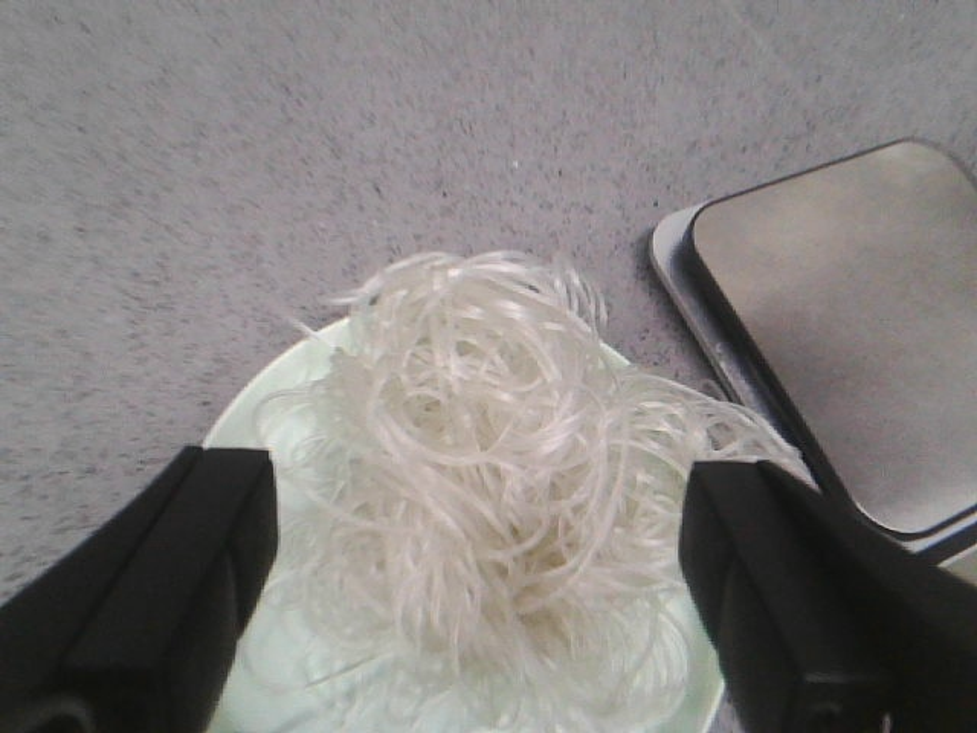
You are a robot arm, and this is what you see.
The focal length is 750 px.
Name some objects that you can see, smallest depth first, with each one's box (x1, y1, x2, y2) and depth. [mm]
1. white stringy noodle pile: [258, 252, 804, 731]; 193 mm
2. pale green plate: [205, 319, 724, 733]; 231 mm
3. silver metal case: [652, 140, 977, 583]; 281 mm

